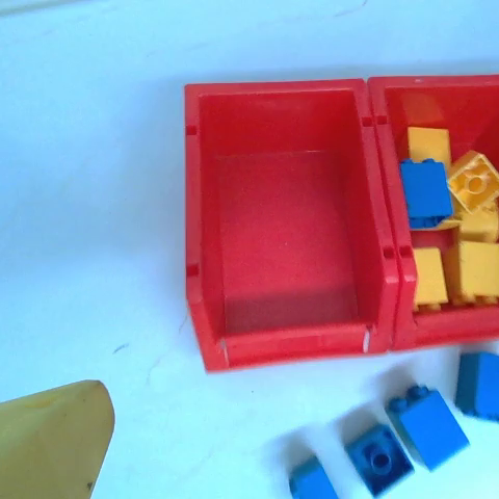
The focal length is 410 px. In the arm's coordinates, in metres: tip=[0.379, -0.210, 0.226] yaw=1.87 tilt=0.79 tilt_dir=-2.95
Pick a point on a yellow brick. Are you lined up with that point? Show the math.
Yellow brick: pixel (428, 142)
Going straight down, the gripper lands at: (283, 394)
Gap right in the image ≈ 0.108 m
Gap up in the image ≈ 0.182 m
Image right, in the arm's axes = (cos(yaw), sin(yaw)) = (cos(1.87), sin(1.87)) = (-0.295, 0.956)
Image up, in the arm's axes = (-sin(yaw), cos(yaw)) = (-0.956, -0.295)
Move = gap right × image right + gap up × image up = 0.108 × (-0.295, 0.956) + 0.182 × (-0.956, -0.295) = (-0.206, 0.050) m
Goal = tip + move = (0.379, -0.210) + (-0.206, 0.050) = (0.173, -0.160) m
Length of the move = √((-0.206)² + 0.050²) = 0.212 m
Lined up (within 0.02 m)? 0.212 ≥ 0.02, so no
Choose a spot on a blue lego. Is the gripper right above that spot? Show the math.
Blue lego: pixel (424, 421)
Going straight down, the gripper lands at: (283, 394)
Gap right in the image ≈ 0.089 m
Gap up in the image ≈ -0.017 m
Image right, in the arm's axes = (cos(yaw), sin(yaw)) = (cos(1.87), sin(1.87)) = (-0.295, 0.956)
Image up, in the arm's axes = (-sin(yaw), cos(yaw)) = (-0.956, -0.295)
Move = gap right × image right + gap up × image up = 0.089 × (-0.295, 0.956) + (-0.017) × (-0.956, -0.295) = (-0.010, 0.090) m
Goal = tip + move = (0.379, -0.210) + (-0.010, 0.090) = (0.369, -0.120) m
Length of the move = √((-0.010)² + 0.090²) = 0.091 m
Lined up (within 0.02 m)? 0.091 ≥ 0.02, so no
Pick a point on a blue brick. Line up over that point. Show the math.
Blue brick: pixel (491, 379)
Going straight down, the gripper lands at: (283, 394)
Gap right in the image ≈ 0.136 m
Gap up in the image ≈ 0.008 m
Image right, in the arm's axes = (cos(yaw), sin(yaw)) = (cos(1.87), sin(1.87)) = (-0.295, 0.956)
Image up, in the arm's axes = (-sin(yaw), cos(yaw)) = (-0.956, -0.295)
Move = gap right × image right + gap up × image up = 0.136 × (-0.295, 0.956) + 0.008 × (-0.956, -0.295) = (-0.048, 0.128) m
Goal = tip + move = (0.379, -0.210) + (-0.048, 0.128) = (0.331, -0.082) m
Length of the move = √((-0.048)² + 0.128²) = 0.137 m
Lined up before the move (within 0.02 m)? 0.137 ≥ 0.02, so no
